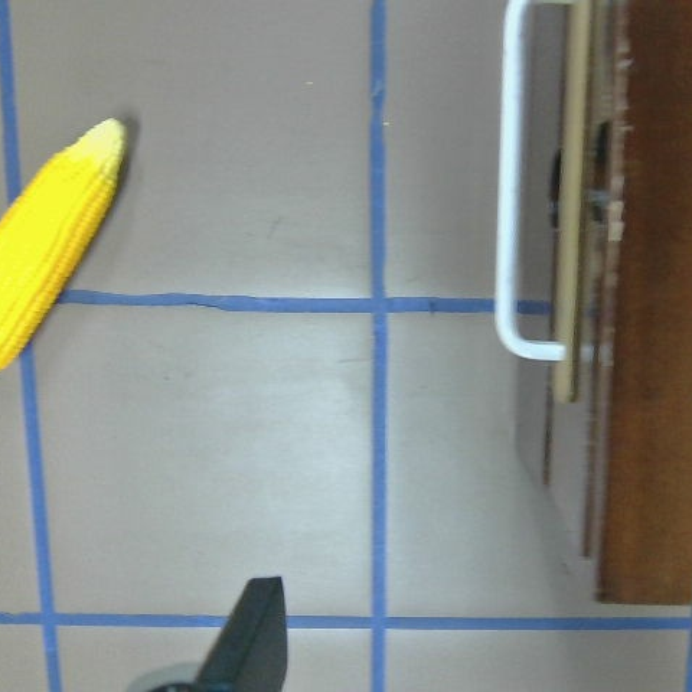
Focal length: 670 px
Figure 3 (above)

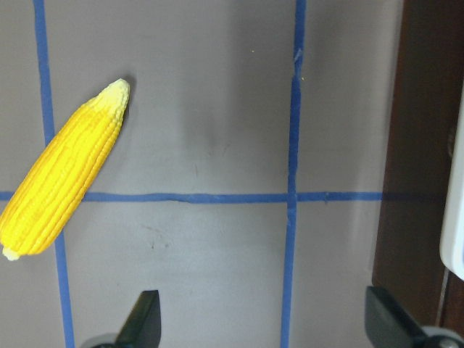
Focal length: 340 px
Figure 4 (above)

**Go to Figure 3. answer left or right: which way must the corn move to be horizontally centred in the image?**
right

